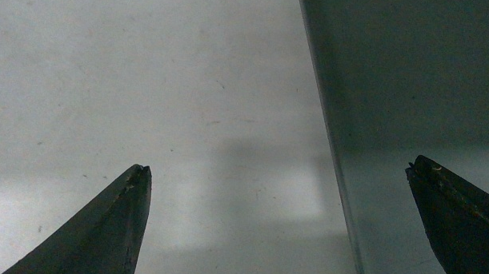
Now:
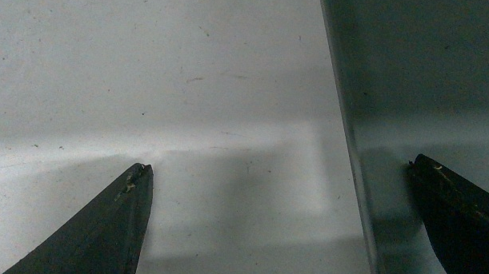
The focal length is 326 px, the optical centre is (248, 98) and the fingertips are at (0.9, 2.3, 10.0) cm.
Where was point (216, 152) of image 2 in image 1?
[231, 181]
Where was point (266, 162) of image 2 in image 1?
[272, 190]
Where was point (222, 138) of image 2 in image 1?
[235, 170]
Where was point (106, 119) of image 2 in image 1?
[141, 154]
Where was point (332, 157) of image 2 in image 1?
[327, 193]
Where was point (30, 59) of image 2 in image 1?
[80, 106]
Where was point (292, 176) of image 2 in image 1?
[293, 202]
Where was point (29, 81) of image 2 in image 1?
[79, 123]
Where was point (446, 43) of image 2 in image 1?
[413, 94]
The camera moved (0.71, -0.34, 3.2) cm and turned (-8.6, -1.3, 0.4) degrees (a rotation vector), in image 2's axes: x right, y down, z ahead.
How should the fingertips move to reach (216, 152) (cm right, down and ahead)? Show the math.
In image 1: (231, 181)
Lens distortion: small
Corrected for the turn = (231, 181) rotated by (8.6, 1.3, -0.4) degrees = (239, 130)
Disparity in x = 239 - 216 = 23 px
Pixels from centre = 239 - 248 = -9 px
Depth = (focal length × move right - pixels from centre × move ahead) / disparity = (326 × 0.71 - (-9) × 3.2) / 23 = (231.46 - (-28.8)) / 23 = 260.26 / 23 = 11.3 cm
Right of the camera = (x - centre x) × depth / focal length = (216 - 248) × 11.3 / 326 = -1.1 cm
Down from the camera = (y - centre y) × depth / focal length = (152 - 98) × 11.3 / 326 = 1.9 cm
From the fingertips = (right, down, depth) - fingertips = (-1.1, 1.9, 11.3) - (0.9, 2.3, 10.0) = (-2.0, -0.4, 1.3) cm
Between the fingers? maybe
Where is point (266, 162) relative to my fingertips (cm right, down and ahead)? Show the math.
In image 1: (272, 190)
Lens distortion: small
Corrected for the turn = (272, 190) rotated by (8.6, 1.3, -0.4) degrees = (279, 139)
Disparity in y = 139 - 162 = -23 px
Pixels from centre = 139 - 98 = 41 px
Depth = (focal length × move down - pixels from centre × move ahead) / disparity = (326 × (-0.34) - 41 × 3.2) / (-23) = (-110.84 - 131.2) / (-23) = -242.04 / (-23) = 10.5 cm
Right of the camera = (x - centre x) × depth / focal length = (266 - 248) × 10.5 / 326 = 0.6 cm
Down from the camera = (y - centre y) × depth / focal length = (162 - 98) × 10.5 / 326 = 2.1 cm
From the fingertips = (right, down, depth) - fingertips = (0.6, 2.1, 10.5) - (0.9, 2.3, 10.0) = (-0.3, -0.2, 0.5) cm
Between the fingers? maybe
